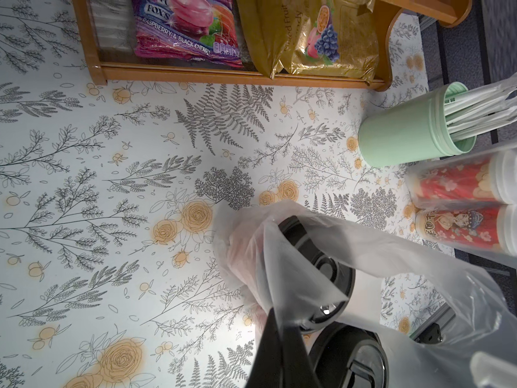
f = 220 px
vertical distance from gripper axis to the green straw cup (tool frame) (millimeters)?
4 millimeters up.

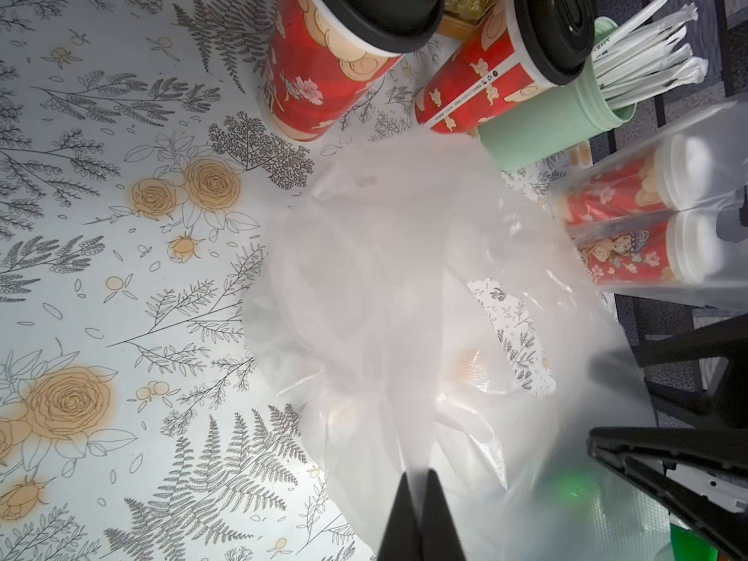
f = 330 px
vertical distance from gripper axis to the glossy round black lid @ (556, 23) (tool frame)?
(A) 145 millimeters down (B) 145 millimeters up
B

